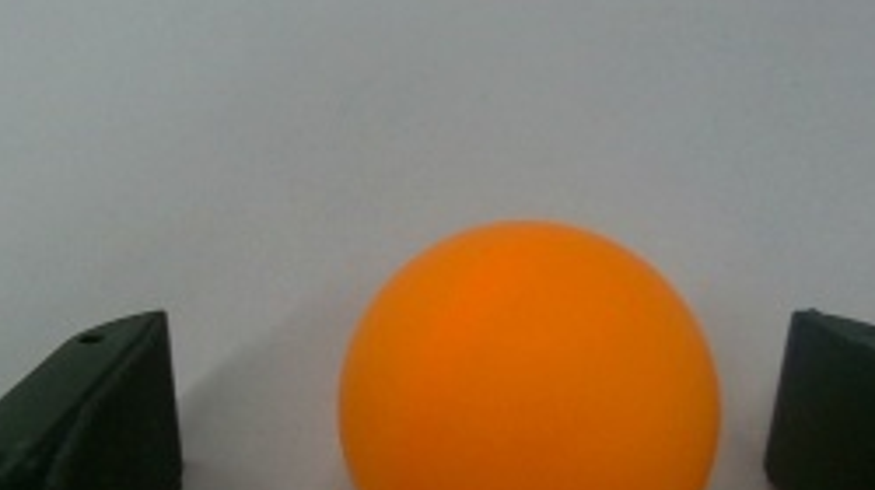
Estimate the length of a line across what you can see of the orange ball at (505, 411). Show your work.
True span ≈ 3.7 cm
Opposite edges: (341, 411), (719, 411)
Span in the image = 719 − 341 = 378 px
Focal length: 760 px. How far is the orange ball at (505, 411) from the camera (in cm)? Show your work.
Distance = focal length × true span / span in the image = 760 × 3.7 / 378 = 7.4 cm
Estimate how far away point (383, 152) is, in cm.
12.6
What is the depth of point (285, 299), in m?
0.11
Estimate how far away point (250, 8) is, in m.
0.14
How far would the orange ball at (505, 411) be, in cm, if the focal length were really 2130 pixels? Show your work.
Distance = focal length × true span / span in the image = 2130 × 3.7 / 378 = 20.8 cm
